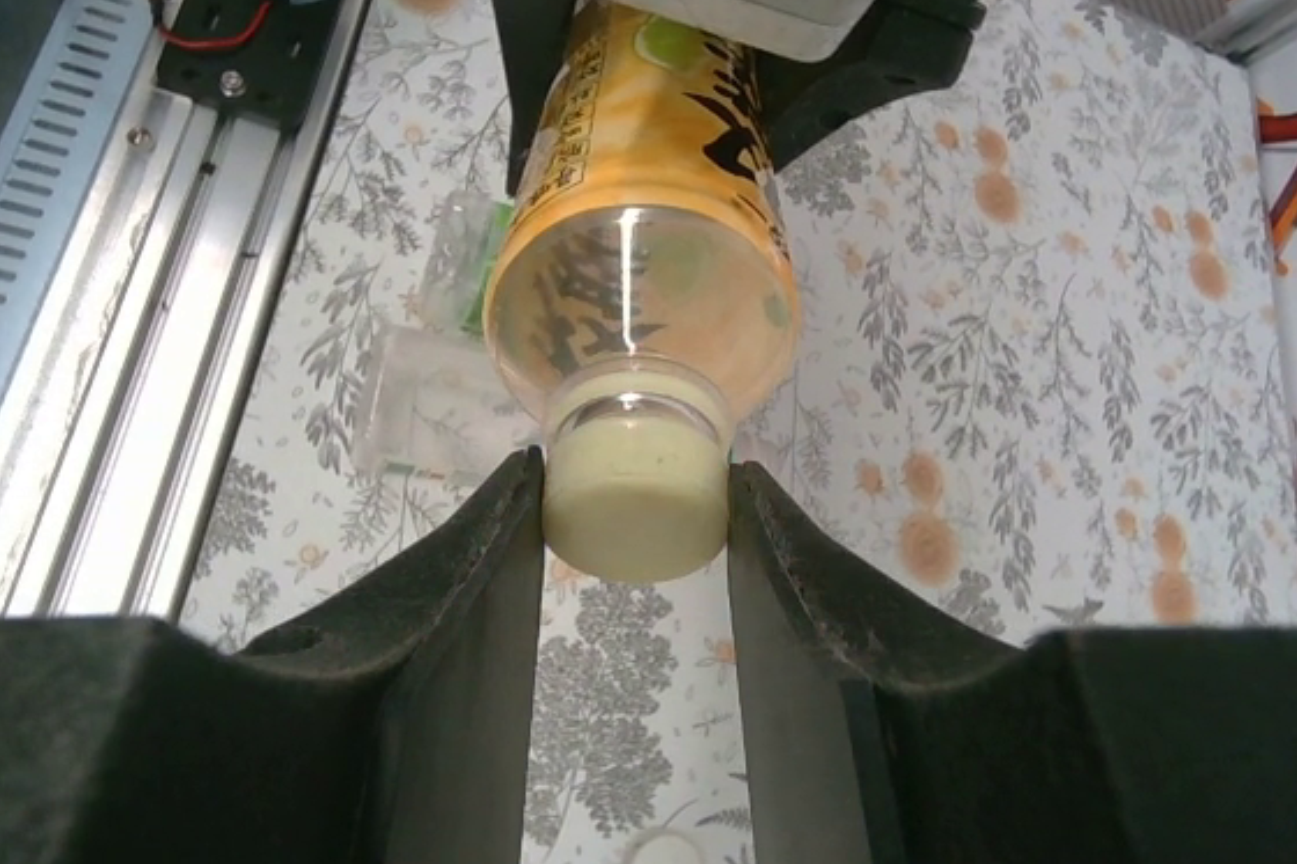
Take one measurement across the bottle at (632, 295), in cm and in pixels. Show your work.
Physical size ~ 5.8 cm
Edge pixels: (499, 253), (793, 347)
Apparent size = sqrt((793 - 499)**2 + (347 - 253)**2) = 309 px
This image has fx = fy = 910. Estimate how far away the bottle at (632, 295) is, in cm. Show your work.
Distance from the camera = focal length * physical size / apparent size = 910 * 5.8 / 309 = 17.1 cm
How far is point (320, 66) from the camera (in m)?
0.48
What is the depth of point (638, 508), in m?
0.14
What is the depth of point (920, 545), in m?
0.53
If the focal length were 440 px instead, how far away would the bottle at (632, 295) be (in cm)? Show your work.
Distance from the camera = focal length * physical size / apparent size = 440 * 5.8 / 309 = 8.3 cm
